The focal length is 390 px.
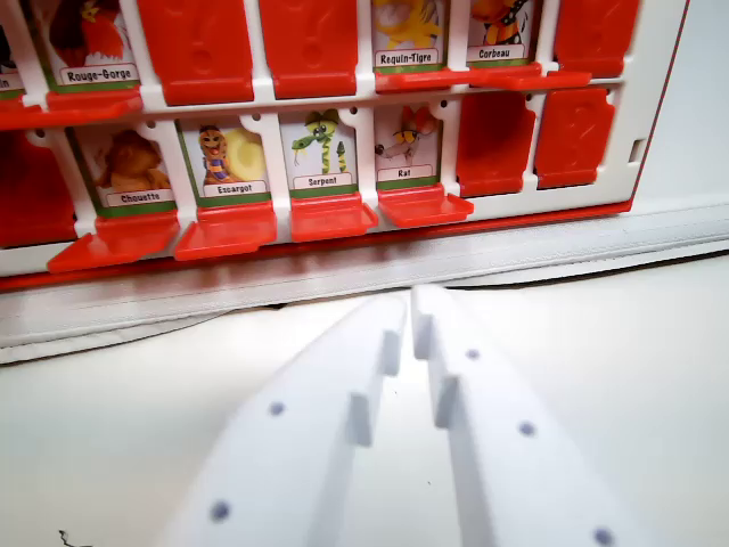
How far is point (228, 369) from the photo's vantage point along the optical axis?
15.4cm

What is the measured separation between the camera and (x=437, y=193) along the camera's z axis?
152 millimetres

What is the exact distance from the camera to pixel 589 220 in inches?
6.96

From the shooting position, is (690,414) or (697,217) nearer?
(690,414)

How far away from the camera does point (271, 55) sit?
0.120 m

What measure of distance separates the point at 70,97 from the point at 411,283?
0.131m

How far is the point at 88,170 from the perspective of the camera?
0.132 metres

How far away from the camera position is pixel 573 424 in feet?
0.519

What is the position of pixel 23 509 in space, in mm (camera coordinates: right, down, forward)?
(-116, 86, 130)

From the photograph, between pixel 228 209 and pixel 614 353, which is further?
pixel 614 353

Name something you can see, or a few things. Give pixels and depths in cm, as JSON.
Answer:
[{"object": "Rat card", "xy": [408, 146], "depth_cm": 15.0}, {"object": "red-and-white plastic flap board", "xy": [655, 103], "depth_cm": 15.1}, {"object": "pale desk", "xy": [637, 341], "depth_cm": 17.5}]

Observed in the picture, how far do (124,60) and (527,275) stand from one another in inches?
6.65

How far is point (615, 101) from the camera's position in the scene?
150 mm

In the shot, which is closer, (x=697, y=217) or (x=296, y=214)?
(x=296, y=214)

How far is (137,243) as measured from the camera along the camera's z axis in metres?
0.120

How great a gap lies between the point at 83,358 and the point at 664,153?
0.259m

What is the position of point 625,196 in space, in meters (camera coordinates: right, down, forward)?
(0.111, -0.027, 0.169)

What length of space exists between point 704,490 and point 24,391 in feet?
0.862
